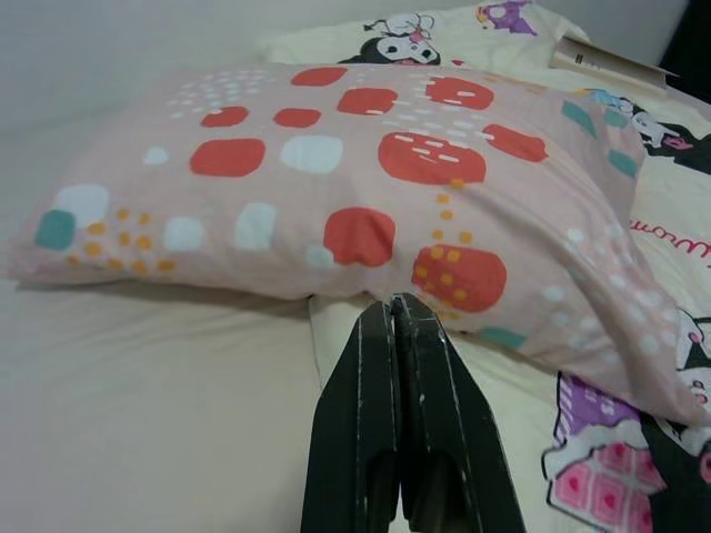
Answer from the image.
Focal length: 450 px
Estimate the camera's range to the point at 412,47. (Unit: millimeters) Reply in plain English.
The distance between the lens and the point at 412,47 is 844mm.
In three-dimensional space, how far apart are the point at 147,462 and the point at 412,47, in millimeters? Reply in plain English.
Going straight from the point at 147,462 to the point at 412,47 covers 782mm.
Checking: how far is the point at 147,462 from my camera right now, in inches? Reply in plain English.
The camera sees the point at 147,462 at a depth of 15.5in.
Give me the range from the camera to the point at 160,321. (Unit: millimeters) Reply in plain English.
From where the picture was taken, the point at 160,321 is about 480mm away.
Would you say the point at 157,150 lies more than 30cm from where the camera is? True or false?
true
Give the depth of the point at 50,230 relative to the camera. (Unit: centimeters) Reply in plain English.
Along the camera's viewing axis, the point at 50,230 is 44.8cm out.
